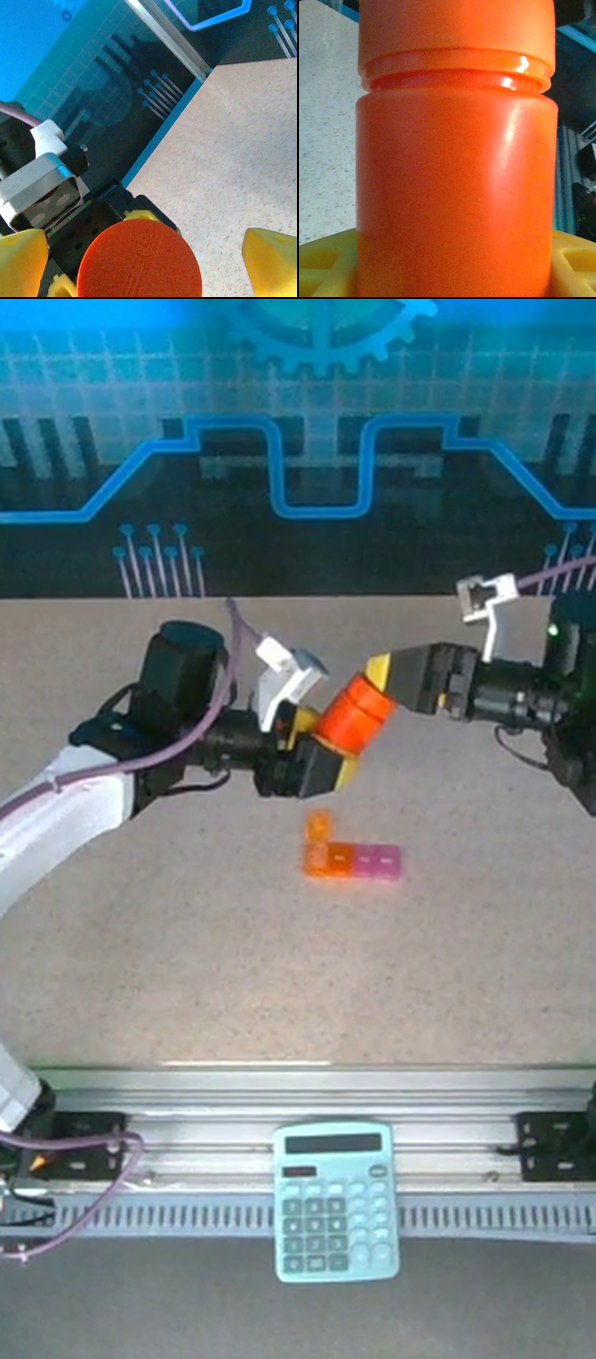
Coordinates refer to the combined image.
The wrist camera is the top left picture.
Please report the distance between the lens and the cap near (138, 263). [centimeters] 9.3 cm from the camera.
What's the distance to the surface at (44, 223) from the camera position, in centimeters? Estimated at 15.1 cm.
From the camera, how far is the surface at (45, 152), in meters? Depth: 0.154 m.
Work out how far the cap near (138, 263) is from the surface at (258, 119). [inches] I'd say 19.6 in.
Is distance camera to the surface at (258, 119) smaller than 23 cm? no
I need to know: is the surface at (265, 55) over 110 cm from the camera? no
